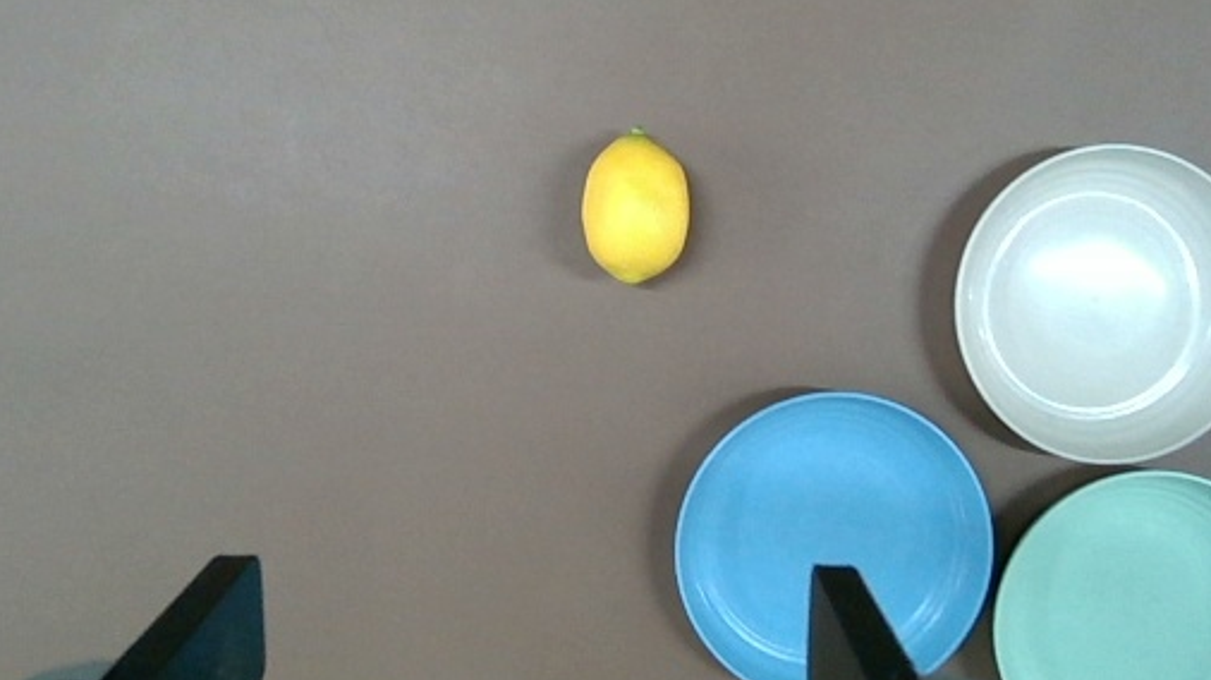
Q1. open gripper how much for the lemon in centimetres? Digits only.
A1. 6.1

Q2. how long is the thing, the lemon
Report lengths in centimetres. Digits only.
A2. 9.0

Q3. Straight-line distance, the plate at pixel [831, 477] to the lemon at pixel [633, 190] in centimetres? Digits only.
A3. 23.0

